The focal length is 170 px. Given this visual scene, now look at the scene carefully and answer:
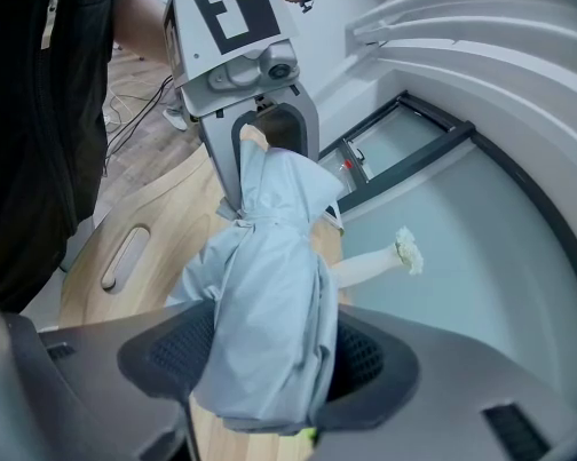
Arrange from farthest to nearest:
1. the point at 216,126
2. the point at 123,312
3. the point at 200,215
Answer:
the point at 200,215 → the point at 123,312 → the point at 216,126

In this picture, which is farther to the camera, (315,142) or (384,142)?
(384,142)

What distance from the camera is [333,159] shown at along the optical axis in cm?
183.4

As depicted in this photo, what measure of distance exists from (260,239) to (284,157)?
8.4 centimetres

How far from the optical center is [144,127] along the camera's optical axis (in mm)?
983

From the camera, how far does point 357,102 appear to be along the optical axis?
1468 millimetres

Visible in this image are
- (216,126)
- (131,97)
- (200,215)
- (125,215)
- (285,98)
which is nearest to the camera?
(216,126)

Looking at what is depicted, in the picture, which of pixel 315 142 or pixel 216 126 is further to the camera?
pixel 315 142

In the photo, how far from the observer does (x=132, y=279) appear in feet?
0.642

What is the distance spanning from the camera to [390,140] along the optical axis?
4.439 ft

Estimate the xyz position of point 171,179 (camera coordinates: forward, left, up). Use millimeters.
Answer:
(306, 251, 109)

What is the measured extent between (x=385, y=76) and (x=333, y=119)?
718 mm

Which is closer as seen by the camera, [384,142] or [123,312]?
[123,312]

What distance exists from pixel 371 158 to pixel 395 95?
32.22 inches

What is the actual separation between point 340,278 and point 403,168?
0.934 meters

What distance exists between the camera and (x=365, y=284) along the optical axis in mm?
1044

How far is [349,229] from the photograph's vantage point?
130.1 cm

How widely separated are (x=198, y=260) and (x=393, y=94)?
2226mm

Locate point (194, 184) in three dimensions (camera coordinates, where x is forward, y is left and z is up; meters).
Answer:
(0.346, 0.215, 0.104)

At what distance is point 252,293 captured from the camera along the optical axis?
10.0 cm

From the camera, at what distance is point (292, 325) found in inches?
3.40

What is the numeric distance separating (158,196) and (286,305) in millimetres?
326

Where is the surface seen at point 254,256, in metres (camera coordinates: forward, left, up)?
(0.111, 0.022, -0.018)
